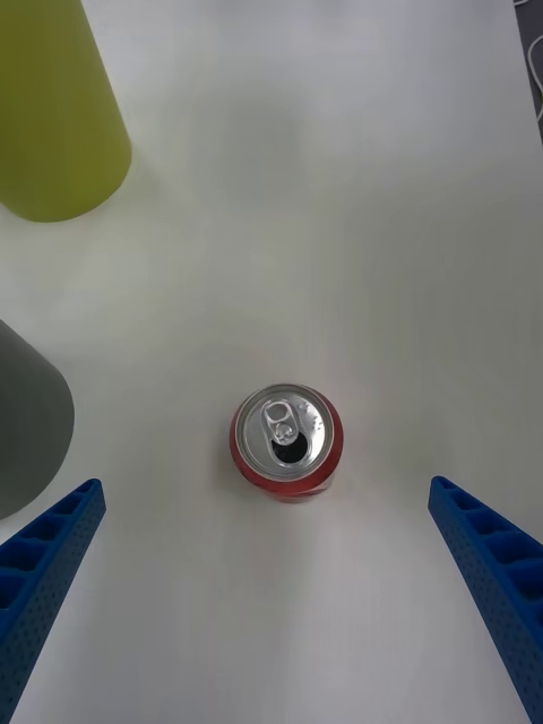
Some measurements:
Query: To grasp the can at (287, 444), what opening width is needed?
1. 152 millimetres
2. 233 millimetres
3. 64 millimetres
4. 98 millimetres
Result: 3. 64 millimetres
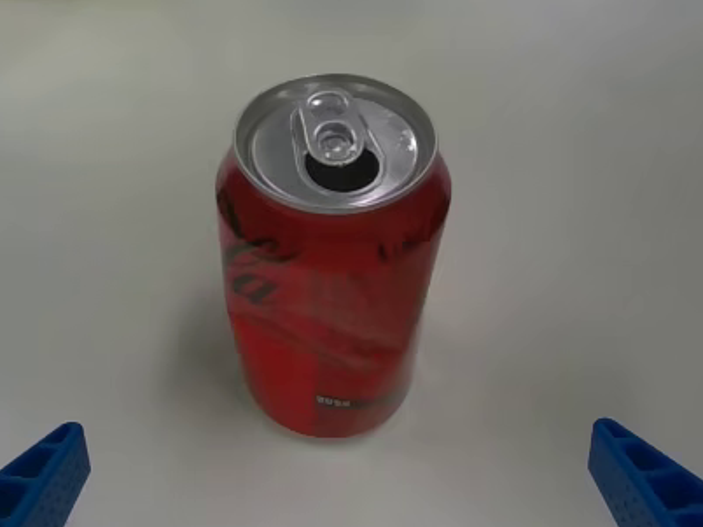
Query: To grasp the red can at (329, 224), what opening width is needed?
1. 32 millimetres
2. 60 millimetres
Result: 2. 60 millimetres
